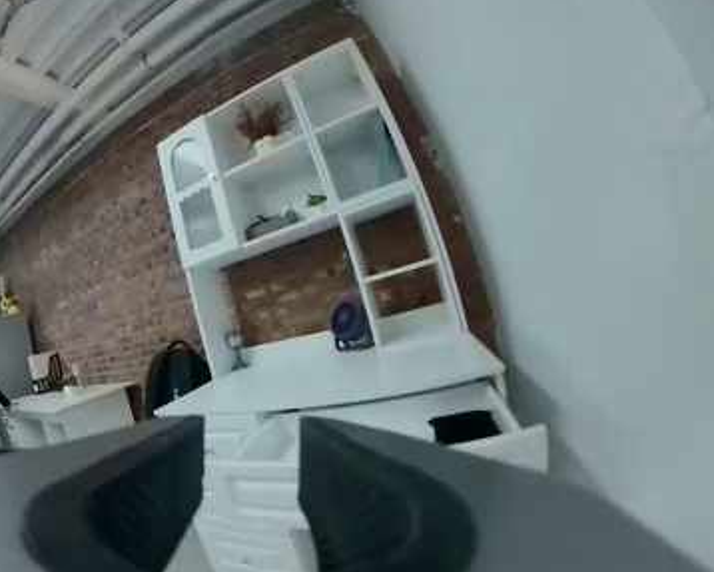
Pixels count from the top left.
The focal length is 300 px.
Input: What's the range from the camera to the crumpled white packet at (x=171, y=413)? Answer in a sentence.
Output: There isn't a crumpled white packet in this view.
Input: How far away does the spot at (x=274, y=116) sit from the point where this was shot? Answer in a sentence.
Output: That's 113.0 centimeters.
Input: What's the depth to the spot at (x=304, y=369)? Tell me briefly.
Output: About 107.2 centimeters from the camera.
